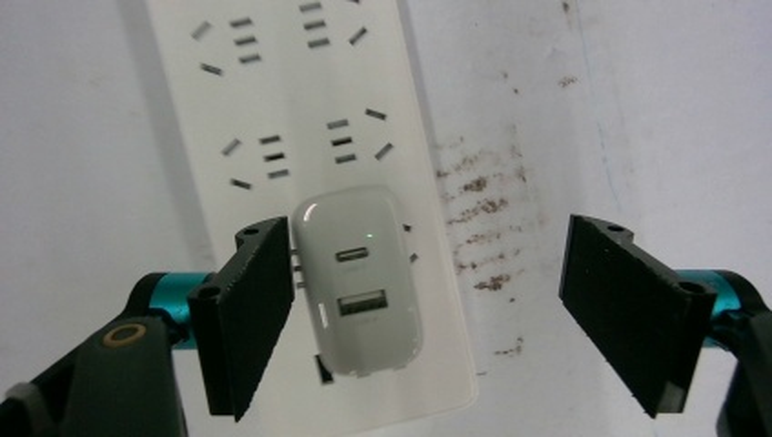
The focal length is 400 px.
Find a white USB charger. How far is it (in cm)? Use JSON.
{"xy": [359, 281], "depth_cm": 14.0}
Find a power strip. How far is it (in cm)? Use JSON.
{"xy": [275, 110], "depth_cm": 14.2}
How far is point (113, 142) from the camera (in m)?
0.169
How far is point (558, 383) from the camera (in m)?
0.184
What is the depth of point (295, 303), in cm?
14.8
